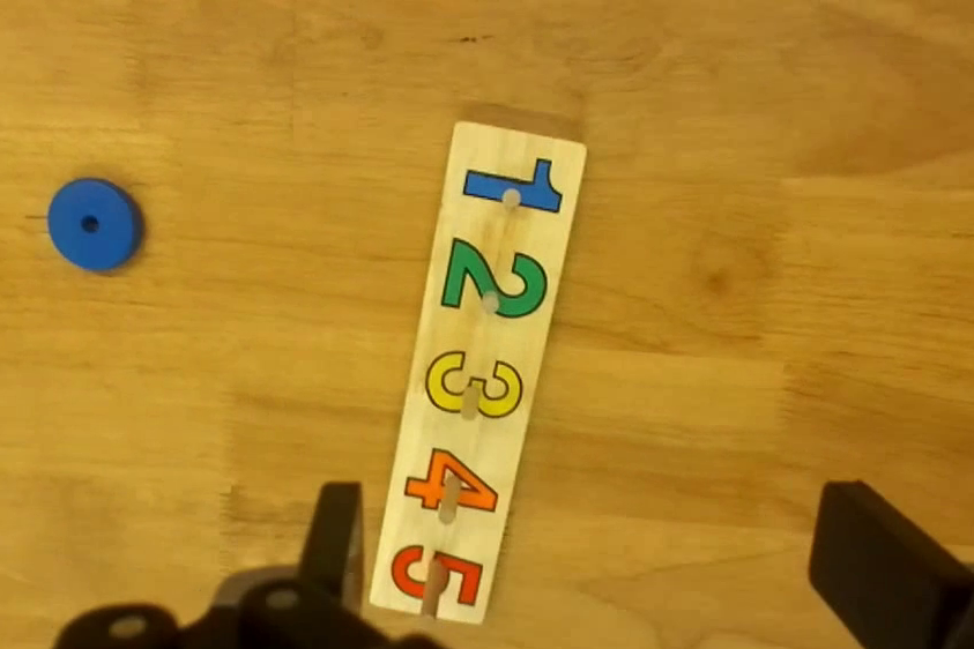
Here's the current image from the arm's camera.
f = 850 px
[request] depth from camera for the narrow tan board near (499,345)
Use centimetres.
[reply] About 36.5 centimetres.
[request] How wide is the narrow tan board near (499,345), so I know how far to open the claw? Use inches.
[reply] Something like 2.2 inches.
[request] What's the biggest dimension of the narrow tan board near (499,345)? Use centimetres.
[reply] About 22.0 centimetres.
